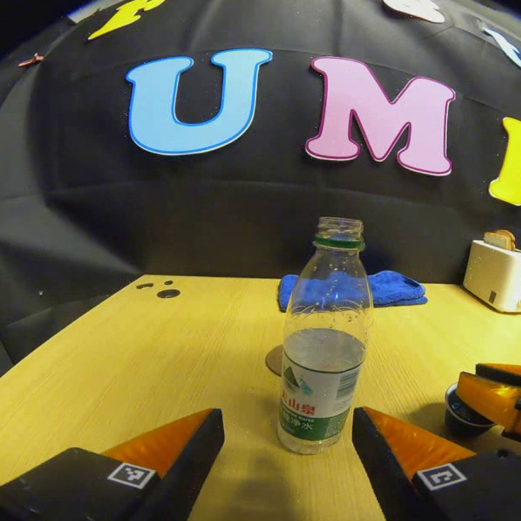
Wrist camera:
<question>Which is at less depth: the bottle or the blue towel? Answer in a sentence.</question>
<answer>I'd say the bottle.</answer>
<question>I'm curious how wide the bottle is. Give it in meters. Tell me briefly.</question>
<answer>About 0.057 meters.</answer>
